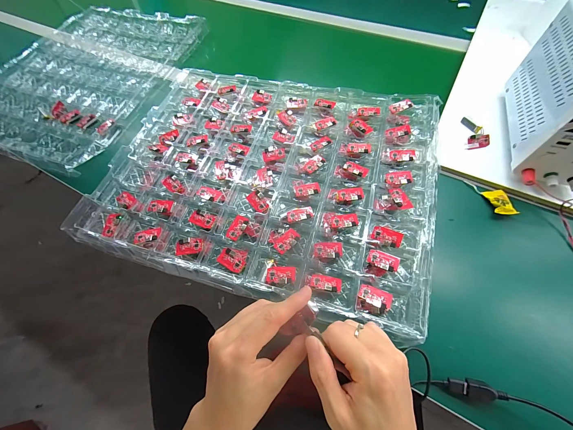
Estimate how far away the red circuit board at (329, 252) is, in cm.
31.6
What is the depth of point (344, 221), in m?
0.331
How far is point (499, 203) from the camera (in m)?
0.343
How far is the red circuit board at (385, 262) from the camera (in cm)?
30.1
